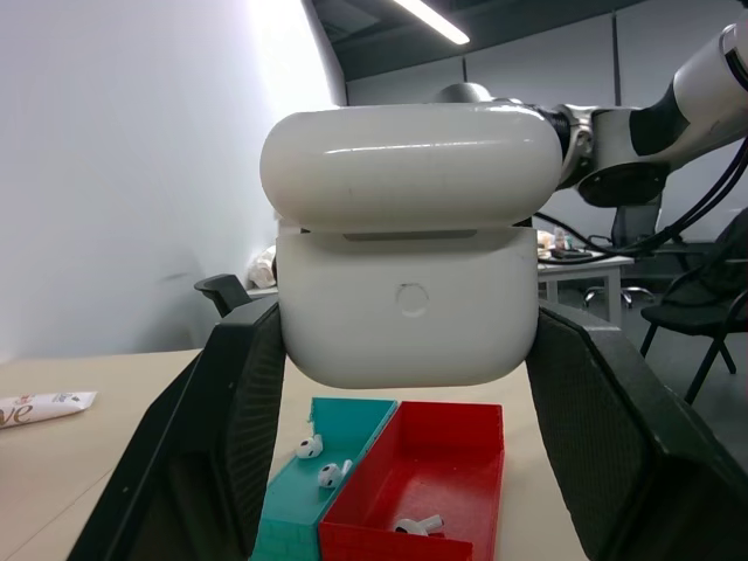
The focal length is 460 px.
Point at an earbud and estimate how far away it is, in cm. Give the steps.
Location: (310, 449)
Edge pixels: (296, 454), (321, 443)
Apparent size = sqrt((321 - 296)^2 + (454 - 443)^2) = 27 px
Real size: about 2.2 cm
Distance = focal length * real size / apparent size = 460 * 2.2 / 27 = 37.5 cm
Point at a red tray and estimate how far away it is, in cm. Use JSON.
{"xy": [435, 462], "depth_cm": 33.4}
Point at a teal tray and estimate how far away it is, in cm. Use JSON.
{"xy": [278, 528], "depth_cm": 22.4}
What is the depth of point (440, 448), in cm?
34.8
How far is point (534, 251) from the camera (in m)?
0.088
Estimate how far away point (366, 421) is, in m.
0.370
